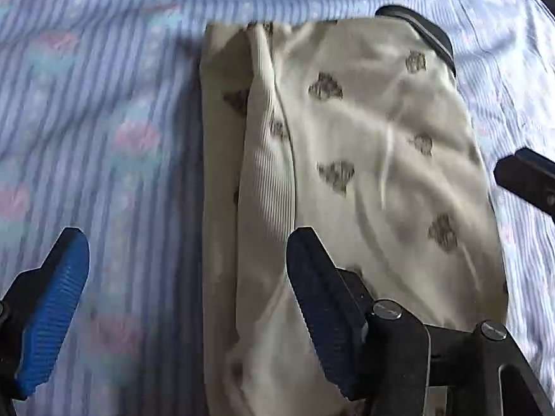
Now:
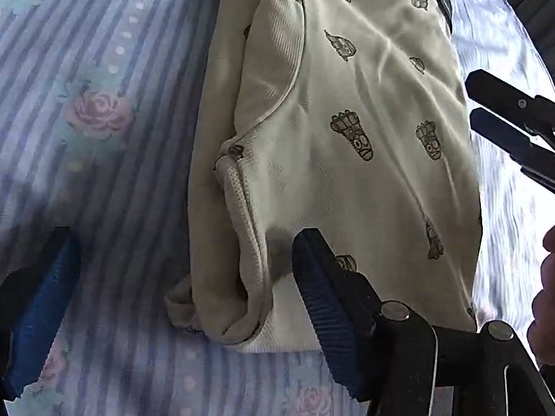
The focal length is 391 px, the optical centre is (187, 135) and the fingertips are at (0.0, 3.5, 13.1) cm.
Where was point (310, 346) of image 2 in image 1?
out of view
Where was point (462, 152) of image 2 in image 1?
[481, 232]
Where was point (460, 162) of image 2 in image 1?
[479, 243]
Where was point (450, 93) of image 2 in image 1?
[462, 161]
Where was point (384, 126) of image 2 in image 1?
[390, 258]
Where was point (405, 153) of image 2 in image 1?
[417, 268]
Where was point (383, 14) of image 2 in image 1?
[380, 99]
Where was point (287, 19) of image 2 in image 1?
[274, 176]
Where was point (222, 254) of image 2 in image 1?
out of view
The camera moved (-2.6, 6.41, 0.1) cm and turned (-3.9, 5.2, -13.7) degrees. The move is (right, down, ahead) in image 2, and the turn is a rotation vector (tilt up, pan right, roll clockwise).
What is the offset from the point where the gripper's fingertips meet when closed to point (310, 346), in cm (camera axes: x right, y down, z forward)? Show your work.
In image 1: out of view, so can't triangulate
Depth by eye ≈ 11.2 cm
Right of the camera ≈ 4.1 cm
Down from the camera ≈ 7.0 cm
Offset = (right, down, depth) - fingertips = (4.1, 7.0, 11.2) - (0.0, 3.5, 13.1) = (4.1, 3.5, -1.9) cm
Between the fingers? no
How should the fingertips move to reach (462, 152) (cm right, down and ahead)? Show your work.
In image 1: (481, 232)
Lens distortion: too large to triangulate
Depth by eye ≈ 17.8 cm
Right of the camera ≈ 15.3 cm
Down from the camera ≈ 0.9 cm
Offset = (right, down, depth) - fingertips = (15.3, 0.9, 17.8) - (0.0, 3.5, 13.1) = (15.3, -2.6, 4.7) cm
Between the fingers? no
